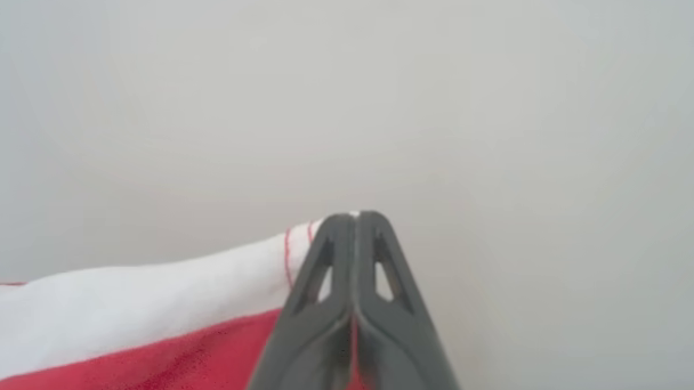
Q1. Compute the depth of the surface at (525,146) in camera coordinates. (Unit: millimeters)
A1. 356 millimeters.

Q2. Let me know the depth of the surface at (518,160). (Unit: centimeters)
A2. 36.0 centimeters.

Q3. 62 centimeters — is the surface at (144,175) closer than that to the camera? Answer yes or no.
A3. Yes.

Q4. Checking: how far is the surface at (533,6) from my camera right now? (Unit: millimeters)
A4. 323 millimeters.

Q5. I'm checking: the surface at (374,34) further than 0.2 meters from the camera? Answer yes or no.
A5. Yes.

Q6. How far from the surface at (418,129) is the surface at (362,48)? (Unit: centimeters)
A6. 6.2 centimeters.

